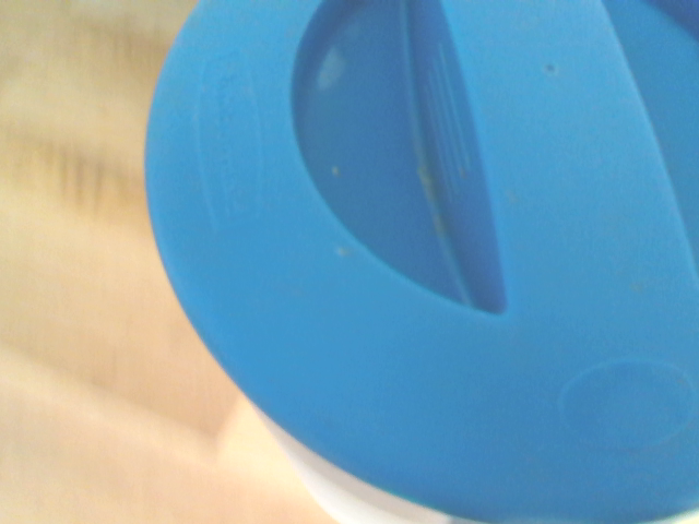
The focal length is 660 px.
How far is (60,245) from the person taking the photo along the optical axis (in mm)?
417

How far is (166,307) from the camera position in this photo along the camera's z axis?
406 mm

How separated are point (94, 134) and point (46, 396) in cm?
17.1

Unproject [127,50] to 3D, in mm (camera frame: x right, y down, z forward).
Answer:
(-155, -143, 463)

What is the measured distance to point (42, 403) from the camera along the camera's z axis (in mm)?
387

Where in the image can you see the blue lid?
[436,251]

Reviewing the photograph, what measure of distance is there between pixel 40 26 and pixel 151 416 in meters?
0.286

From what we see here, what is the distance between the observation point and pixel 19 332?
0.399 meters

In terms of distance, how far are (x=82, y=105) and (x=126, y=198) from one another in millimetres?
76

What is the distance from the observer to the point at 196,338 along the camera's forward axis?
1.314 ft

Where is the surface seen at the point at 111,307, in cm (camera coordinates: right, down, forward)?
(-14.5, 3.1, 40.5)

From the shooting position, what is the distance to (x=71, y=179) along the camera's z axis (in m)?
0.431

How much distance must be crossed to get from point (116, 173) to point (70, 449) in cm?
17.3

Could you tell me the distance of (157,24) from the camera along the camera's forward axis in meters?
0.471

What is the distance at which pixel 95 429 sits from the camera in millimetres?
383
